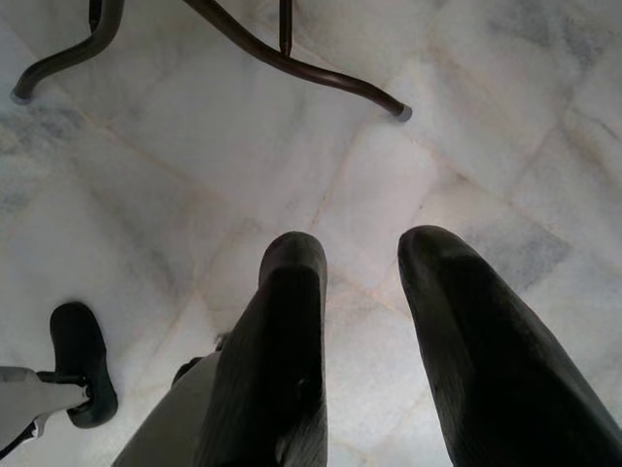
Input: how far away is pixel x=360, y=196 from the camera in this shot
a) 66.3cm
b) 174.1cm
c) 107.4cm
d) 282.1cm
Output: a
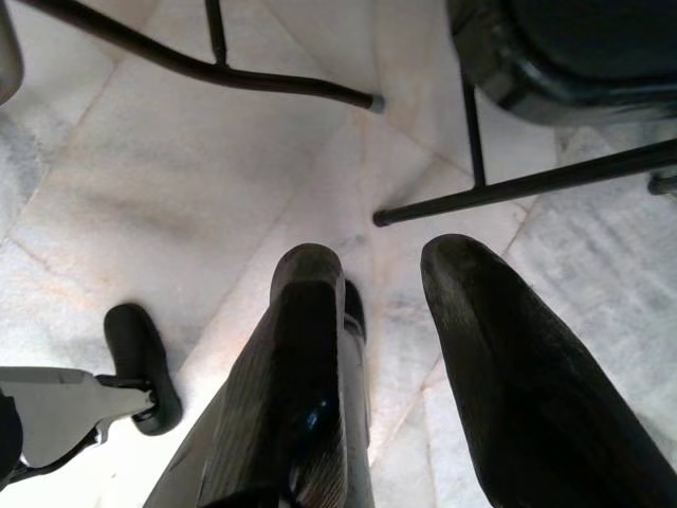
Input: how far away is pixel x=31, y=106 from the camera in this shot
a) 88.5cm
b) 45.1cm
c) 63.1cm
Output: c
